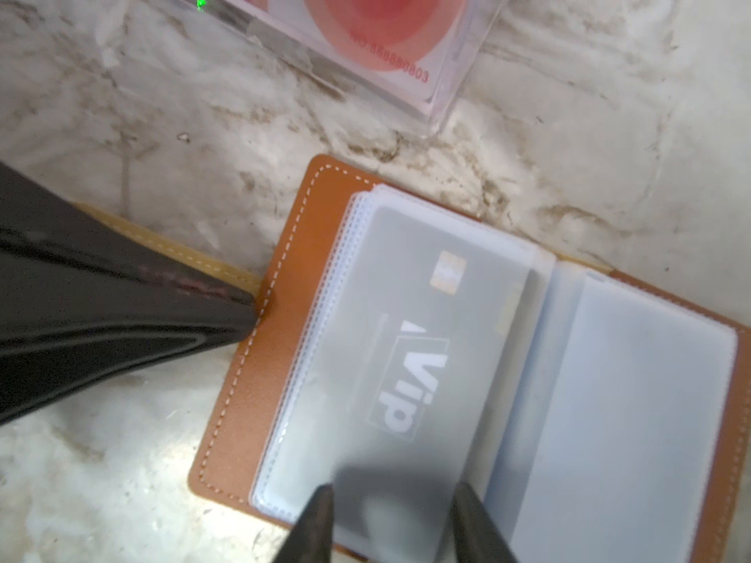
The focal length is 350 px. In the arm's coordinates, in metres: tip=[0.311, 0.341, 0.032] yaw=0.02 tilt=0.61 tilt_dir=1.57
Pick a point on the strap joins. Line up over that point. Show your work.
Strap joins: at (265, 292)
Going straight down, the gripper lands at: (390, 498)
Gap right in the picture ≈ -0.038 m
Gap up in the picture ≈ 0.056 m
Picture right, in the arm's axes = (cos(yaw), sin(yaw)) = (cos(0.02), sin(0.02)) = (1.000, 0.020)
Picture up, in the arm's axes = (-sin(yaw), cos(yaw)) = (-0.020, 1.000)
Move = gap right × picture right + gap up × picture up = -0.038 × (1.000, 0.020) + 0.056 × (-0.020, 1.000) = (-0.039, 0.055) m
New position = tip + move = (0.311, 0.341) + (-0.039, 0.055) = (0.272, 0.396) m
Length of the move = √((-0.039)² + 0.055²) = 0.067 m
Lined up before moving (within 0.02 m)? 0.067 ≥ 0.02, so no
